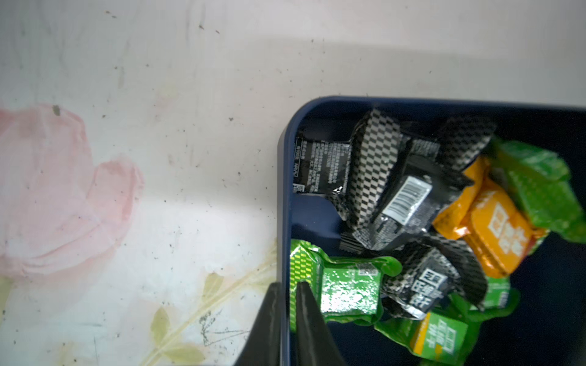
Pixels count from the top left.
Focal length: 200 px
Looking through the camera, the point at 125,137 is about 5.4 inches away.
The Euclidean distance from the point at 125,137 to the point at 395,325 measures 9.0 inches.
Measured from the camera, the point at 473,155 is 4.9 inches away.
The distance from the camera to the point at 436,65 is 6.2 inches.
